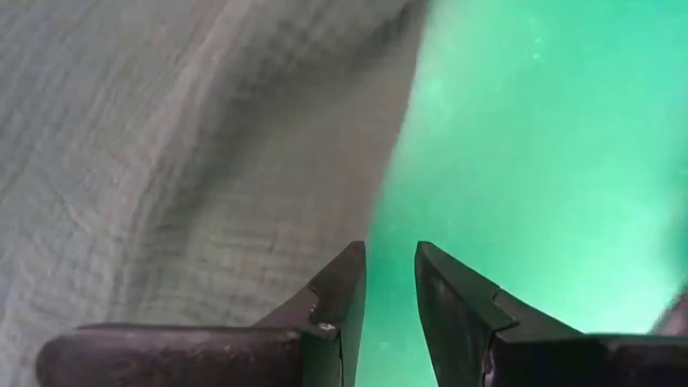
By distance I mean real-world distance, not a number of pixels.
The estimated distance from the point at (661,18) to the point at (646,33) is 0.9 cm.
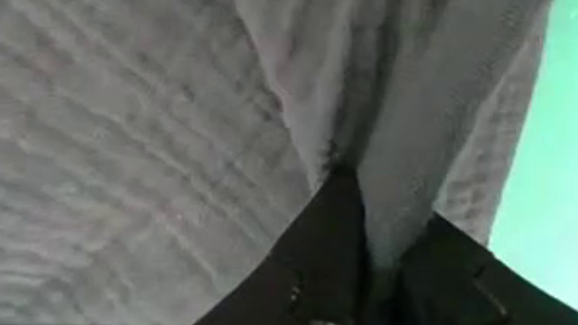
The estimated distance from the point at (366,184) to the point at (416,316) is 3.2 cm.
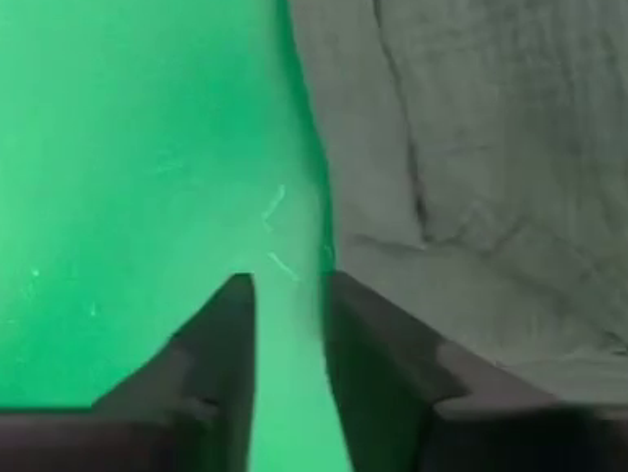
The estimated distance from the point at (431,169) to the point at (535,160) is 3.7 cm.
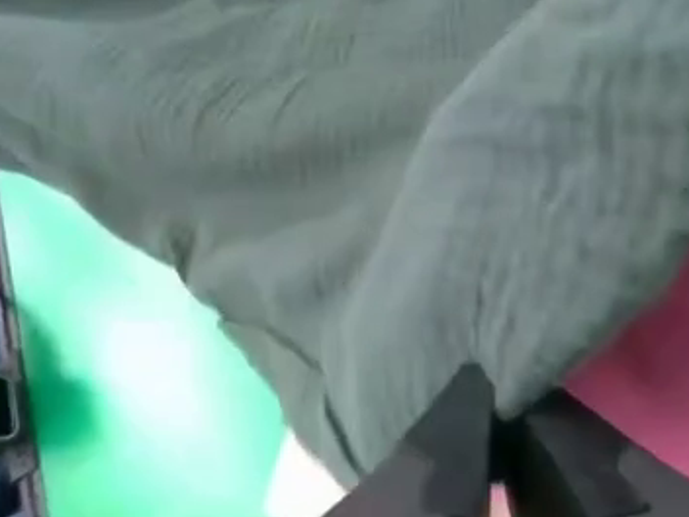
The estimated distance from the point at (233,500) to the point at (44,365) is 19.1 cm.
